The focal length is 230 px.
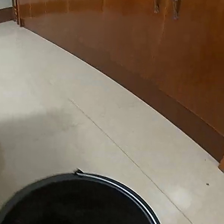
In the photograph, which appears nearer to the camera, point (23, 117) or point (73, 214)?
point (73, 214)

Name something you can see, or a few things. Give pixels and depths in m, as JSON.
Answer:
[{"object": "black trash bin", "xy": [121, 195], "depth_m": 0.320}]

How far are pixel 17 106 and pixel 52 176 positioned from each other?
2.218 ft

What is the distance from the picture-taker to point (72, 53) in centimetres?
143.7

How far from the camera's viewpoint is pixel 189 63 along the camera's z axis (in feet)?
2.430

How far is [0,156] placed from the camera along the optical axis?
26.34 inches

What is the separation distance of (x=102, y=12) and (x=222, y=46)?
0.630 m

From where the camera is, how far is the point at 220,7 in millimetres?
576

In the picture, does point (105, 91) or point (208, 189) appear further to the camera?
point (105, 91)

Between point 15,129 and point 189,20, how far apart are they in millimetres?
717

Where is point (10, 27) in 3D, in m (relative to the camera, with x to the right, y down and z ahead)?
(-1.059, -0.992, 2.240)

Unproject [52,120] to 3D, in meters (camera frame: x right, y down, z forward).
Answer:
(-0.224, 0.028, 0.847)

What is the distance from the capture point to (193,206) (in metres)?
0.581

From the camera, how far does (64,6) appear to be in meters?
1.328

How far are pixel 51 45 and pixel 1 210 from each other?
1.515 m

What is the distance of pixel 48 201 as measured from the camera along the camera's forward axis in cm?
33.7

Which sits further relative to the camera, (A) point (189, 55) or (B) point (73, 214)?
(A) point (189, 55)

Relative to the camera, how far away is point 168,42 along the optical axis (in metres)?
0.793
